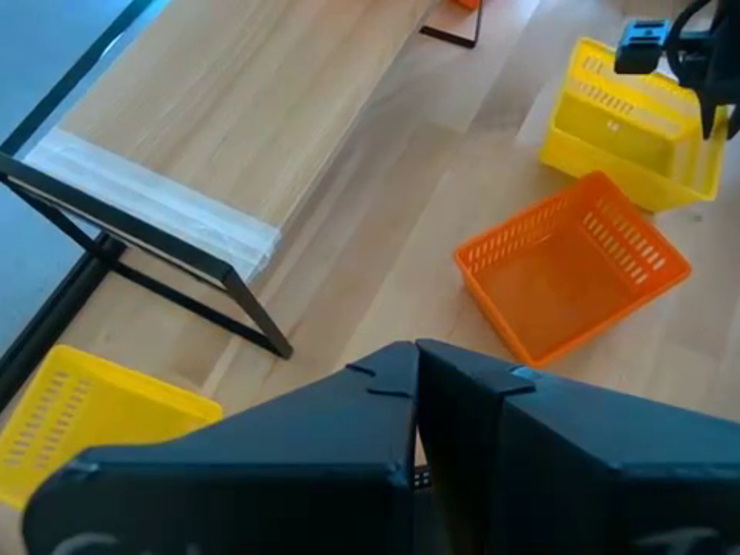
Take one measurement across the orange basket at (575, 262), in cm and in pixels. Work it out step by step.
Real size ≈ 15.2 cm
Edges: (486, 317), (642, 219)
Size in pixels = √((642 - 486)² + (317 - 219)²) = 184 px
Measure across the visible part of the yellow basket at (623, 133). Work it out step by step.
Real size ≈ 16.9 cm
Edges: (560, 98), (719, 170)
Size in pixels = √((719 - 560)² + (170 - 98)²) = 175 px
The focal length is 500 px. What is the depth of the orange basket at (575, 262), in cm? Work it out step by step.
Depth = focal length · real size / size in pixels = 500 · 15.2 / 184 = 41.3 cm
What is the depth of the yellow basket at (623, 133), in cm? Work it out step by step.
Depth = focal length · real size / size in pixels = 500 · 16.9 / 175 = 48.3 cm
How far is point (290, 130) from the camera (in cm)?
35.3
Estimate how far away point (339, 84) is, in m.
0.37
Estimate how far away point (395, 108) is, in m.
0.54
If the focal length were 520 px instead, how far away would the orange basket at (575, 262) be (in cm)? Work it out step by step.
Depth = focal length · real size / size in pixels = 520 · 15.2 / 184 = 43.0 cm
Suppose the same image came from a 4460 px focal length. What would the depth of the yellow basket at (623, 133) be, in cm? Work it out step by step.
Depth = focal length · real size / size in pixels = 4460 · 16.9 / 175 = 430.7 cm
